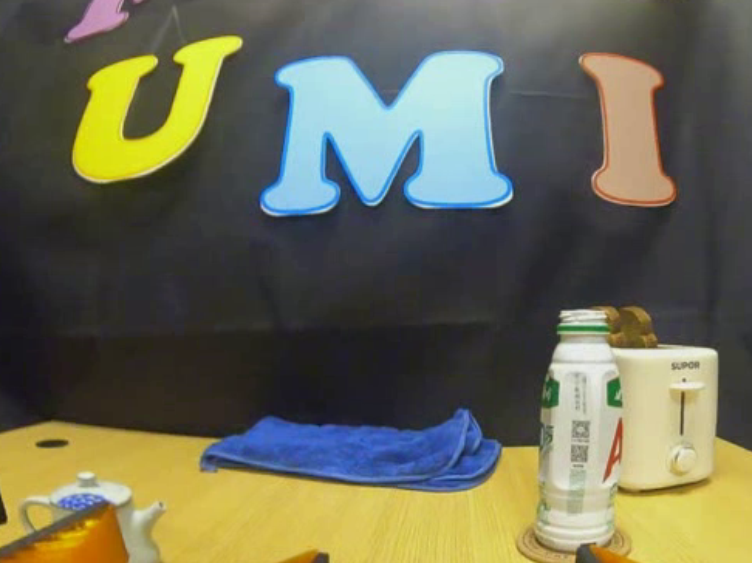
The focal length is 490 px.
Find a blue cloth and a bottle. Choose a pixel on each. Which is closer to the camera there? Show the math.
Blue cloth: at (437, 458), depth ≈ 53.6 cm
Bottle: at (581, 443), depth ≈ 33.3 cm
Comparison: 33.3 < 53.6
Answer: bottle
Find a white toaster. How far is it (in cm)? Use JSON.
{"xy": [664, 373], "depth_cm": 45.0}
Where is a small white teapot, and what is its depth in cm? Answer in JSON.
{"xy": [93, 489], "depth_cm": 25.7}
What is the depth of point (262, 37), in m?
0.64
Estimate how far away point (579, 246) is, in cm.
68.9
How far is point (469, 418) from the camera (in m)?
0.66
